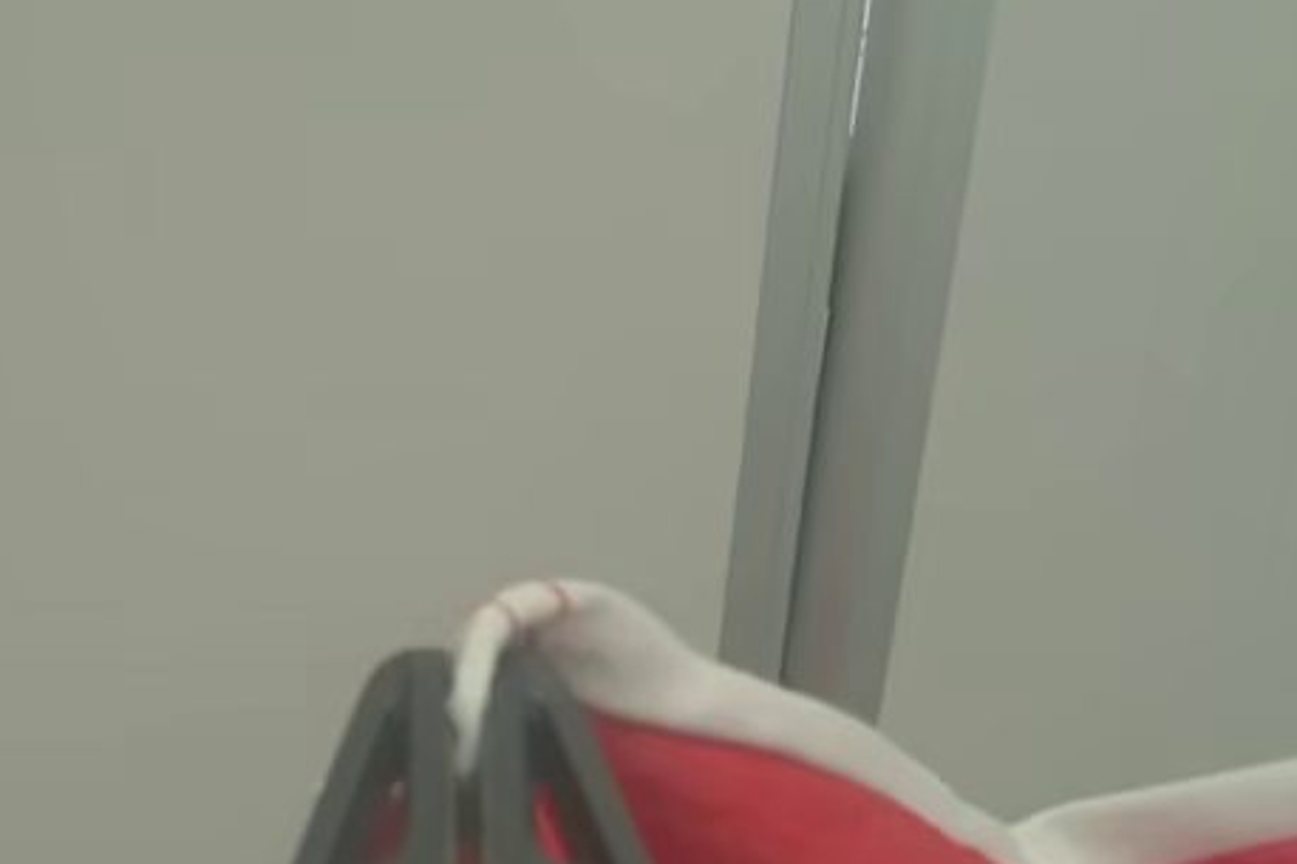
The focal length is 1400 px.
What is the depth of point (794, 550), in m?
0.483
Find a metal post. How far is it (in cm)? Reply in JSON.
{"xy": [893, 80], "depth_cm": 43.4}
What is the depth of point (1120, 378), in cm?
47.2
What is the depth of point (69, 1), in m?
0.359
